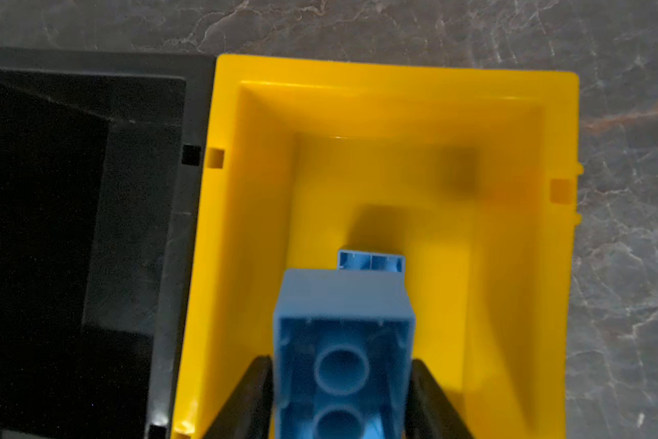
[request] What planar move lines the claw up with the blue lego brick at [344, 314], no forward motion, in inches?
[reply] Pointing the fingers straight at the blue lego brick at [344, 314] calls for a shift of 0.1 inches to the right and 1.2 inches up.
